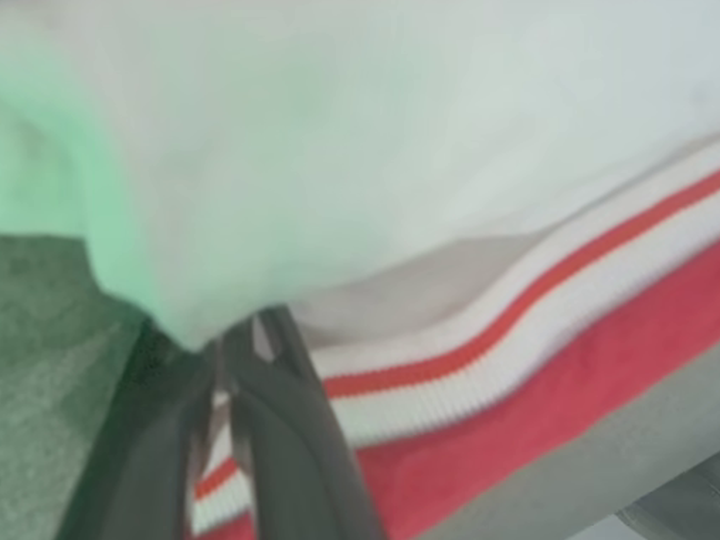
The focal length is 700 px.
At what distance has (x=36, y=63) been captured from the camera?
0.183 ft

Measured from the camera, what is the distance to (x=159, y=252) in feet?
0.234

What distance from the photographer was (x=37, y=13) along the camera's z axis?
0.054 m

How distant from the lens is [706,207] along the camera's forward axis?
133mm

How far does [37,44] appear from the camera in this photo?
0.055m
